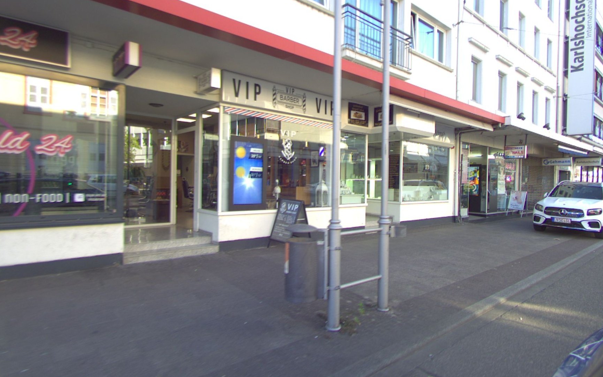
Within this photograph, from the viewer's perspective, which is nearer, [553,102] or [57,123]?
[57,123]

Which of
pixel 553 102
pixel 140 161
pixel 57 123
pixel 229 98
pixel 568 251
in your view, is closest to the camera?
pixel 57 123

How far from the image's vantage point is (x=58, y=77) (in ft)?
16.2

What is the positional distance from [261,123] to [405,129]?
4.50m

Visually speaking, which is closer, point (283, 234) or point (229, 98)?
point (229, 98)

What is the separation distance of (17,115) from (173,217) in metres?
20.6

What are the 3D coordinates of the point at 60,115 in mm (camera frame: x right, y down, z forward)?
(-3497, -1020, 5029)

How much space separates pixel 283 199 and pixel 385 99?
12.7ft

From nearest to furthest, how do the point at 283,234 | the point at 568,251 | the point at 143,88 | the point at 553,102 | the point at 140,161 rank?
the point at 143,88 → the point at 283,234 → the point at 568,251 → the point at 140,161 → the point at 553,102

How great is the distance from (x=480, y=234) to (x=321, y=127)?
5466 mm

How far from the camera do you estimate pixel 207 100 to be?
665 cm

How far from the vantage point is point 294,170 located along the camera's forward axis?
9721 mm

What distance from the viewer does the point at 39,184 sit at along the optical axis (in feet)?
16.1

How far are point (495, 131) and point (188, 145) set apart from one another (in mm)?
12276

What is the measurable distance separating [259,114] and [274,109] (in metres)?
0.39

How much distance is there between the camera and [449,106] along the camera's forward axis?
9.36m

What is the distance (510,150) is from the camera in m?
13.7

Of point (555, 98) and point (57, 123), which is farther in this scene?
point (555, 98)

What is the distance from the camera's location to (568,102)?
870 inches

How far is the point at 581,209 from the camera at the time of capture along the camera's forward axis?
10159 millimetres

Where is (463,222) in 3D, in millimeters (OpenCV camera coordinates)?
(5920, 1189, 12693)

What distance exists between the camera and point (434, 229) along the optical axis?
413 inches

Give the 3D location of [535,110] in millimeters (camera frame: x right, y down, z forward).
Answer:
(12339, -3974, 18212)
